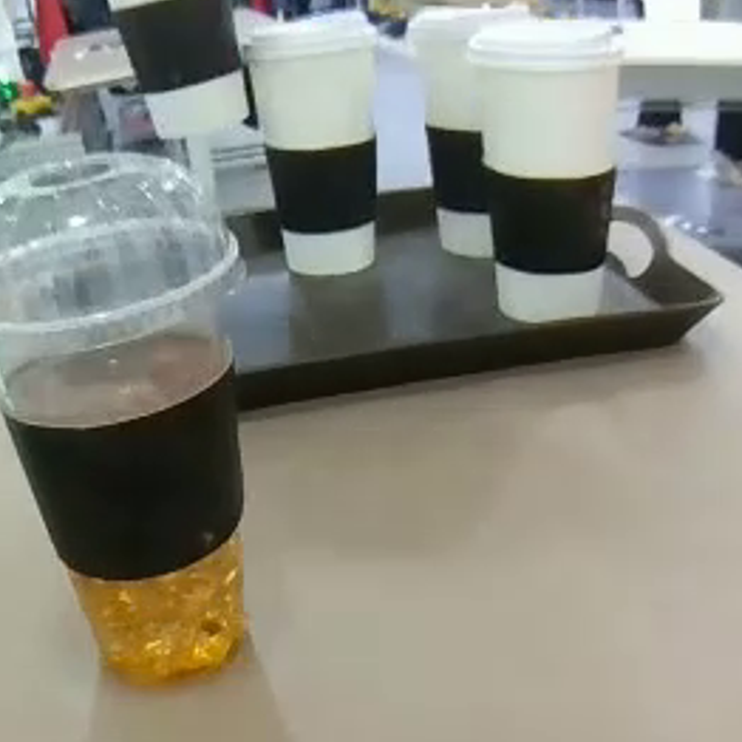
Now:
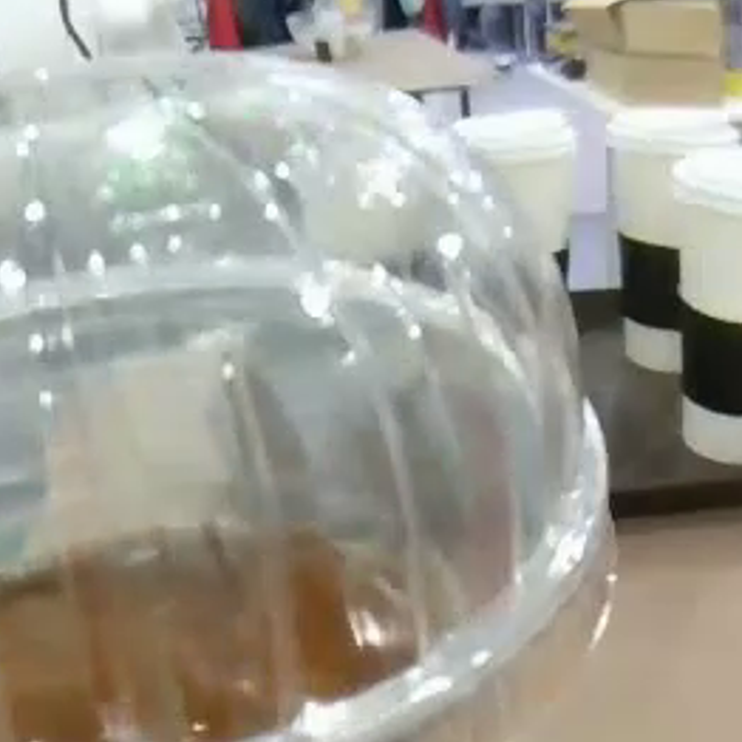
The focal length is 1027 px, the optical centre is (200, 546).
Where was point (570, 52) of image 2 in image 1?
[393, 12]
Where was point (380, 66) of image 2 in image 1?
hidden
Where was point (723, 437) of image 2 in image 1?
[537, 300]
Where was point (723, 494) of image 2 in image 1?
[538, 344]
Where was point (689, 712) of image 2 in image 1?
[516, 530]
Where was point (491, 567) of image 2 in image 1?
moved
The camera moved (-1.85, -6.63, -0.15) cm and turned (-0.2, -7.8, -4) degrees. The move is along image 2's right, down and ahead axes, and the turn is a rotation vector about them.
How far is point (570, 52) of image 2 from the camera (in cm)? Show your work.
Same point in image 1: (393, 12)
Lens distortion: too large to triangulate
Estimated depth: about 167.8 cm
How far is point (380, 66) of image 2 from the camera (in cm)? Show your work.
Same point in image 1: hidden, so can't triangulate
Estimated depth: about 214.8 cm
